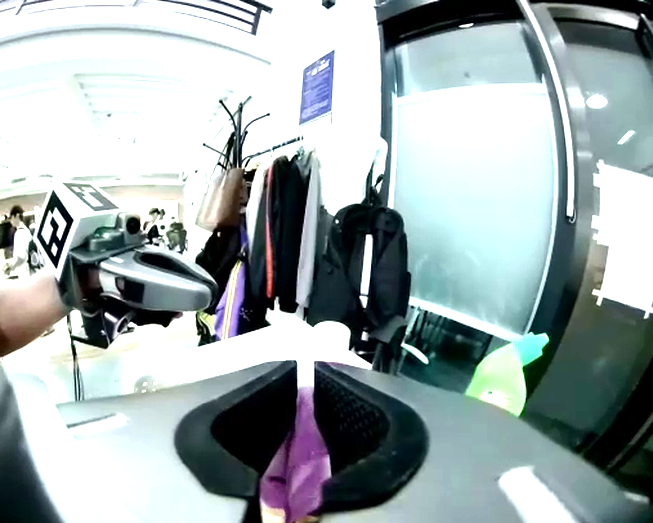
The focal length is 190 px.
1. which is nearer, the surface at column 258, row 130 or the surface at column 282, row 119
The surface at column 282, row 119
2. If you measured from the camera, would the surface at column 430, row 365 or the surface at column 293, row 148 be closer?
The surface at column 293, row 148
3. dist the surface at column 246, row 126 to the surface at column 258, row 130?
Around 0.78 m
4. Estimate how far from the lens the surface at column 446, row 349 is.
Around 1.59 m
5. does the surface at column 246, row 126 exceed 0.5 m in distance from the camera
Yes
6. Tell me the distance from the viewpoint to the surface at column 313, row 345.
Around 0.42 m
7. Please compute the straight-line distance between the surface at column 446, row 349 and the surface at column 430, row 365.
Around 0.26 m
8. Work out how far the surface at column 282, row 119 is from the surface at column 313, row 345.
Around 1.55 m
